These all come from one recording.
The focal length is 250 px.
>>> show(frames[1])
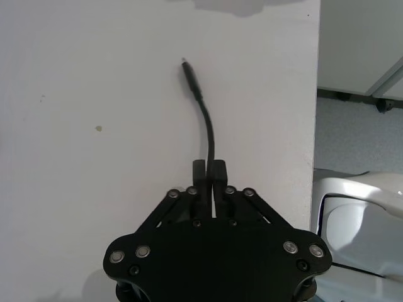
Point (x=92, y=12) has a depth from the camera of 10.7 inches.
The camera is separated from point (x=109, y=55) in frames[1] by 10.1 inches.
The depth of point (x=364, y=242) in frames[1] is 25.6 inches.
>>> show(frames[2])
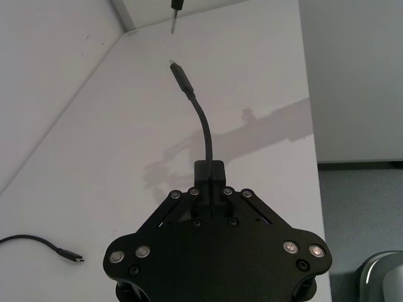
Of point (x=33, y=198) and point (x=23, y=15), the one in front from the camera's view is point (x=33, y=198).
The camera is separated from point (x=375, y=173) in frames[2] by 42.4 inches.
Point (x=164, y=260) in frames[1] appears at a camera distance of 4.1 inches.
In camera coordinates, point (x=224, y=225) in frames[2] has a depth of 4.7 inches.
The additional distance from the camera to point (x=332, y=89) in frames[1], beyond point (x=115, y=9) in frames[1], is 31.2 inches.
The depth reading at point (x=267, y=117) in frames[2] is 14.8 inches.
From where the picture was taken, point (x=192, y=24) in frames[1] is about 10.4 inches away.
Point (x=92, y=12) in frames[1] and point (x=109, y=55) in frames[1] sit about 2.5 inches from each other.
